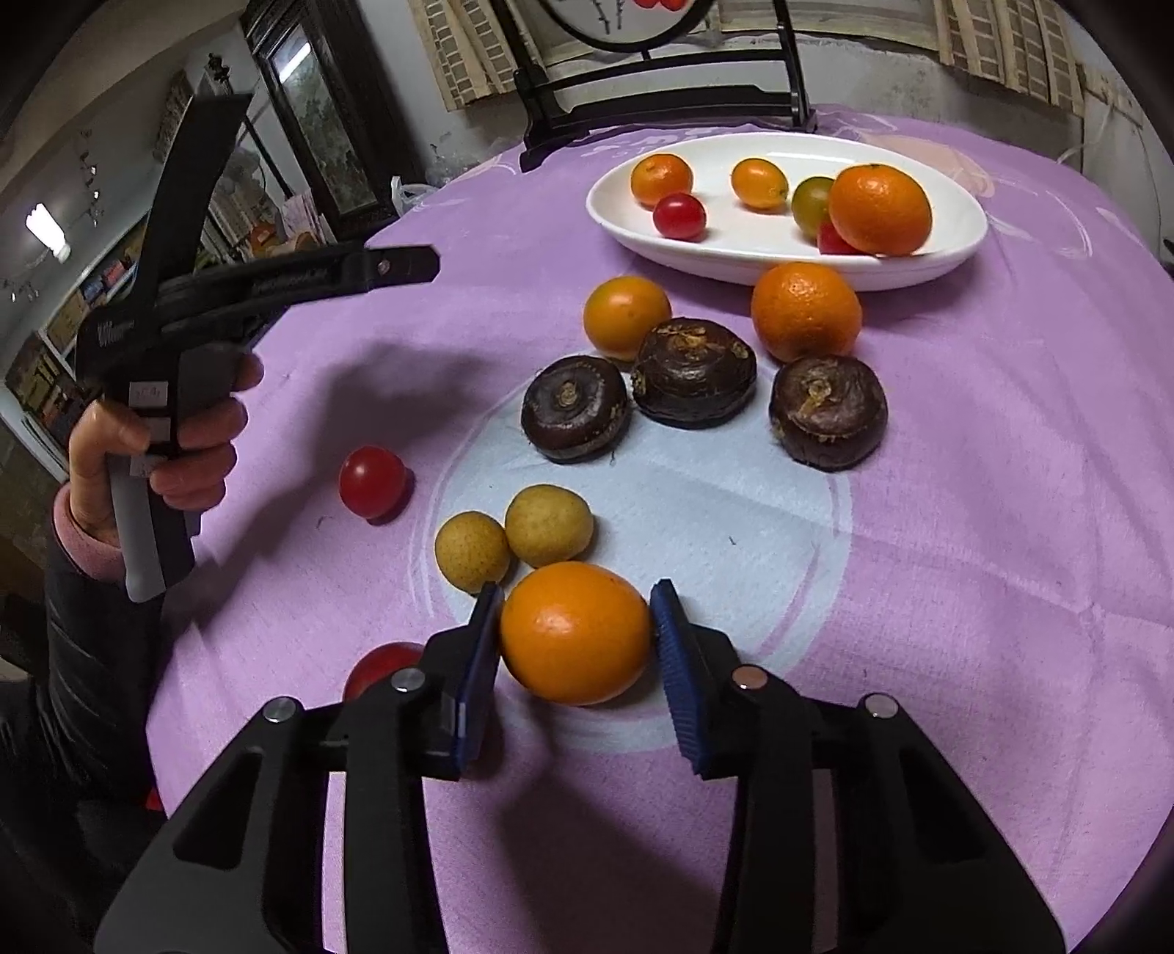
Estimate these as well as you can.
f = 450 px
> Counting items across the picture from one side, which side, left or right, should you count from for the dark brown wrinkled fruit near (829, 409) to be counted before the tangerine near (577, 627)?
(a) right (b) left
(a) right
> Poking the tangerine near (577, 627) so it drifts away from the dark brown wrinkled fruit near (829, 409): right or left side, as the camera sees it?
(a) right (b) left
(a) right
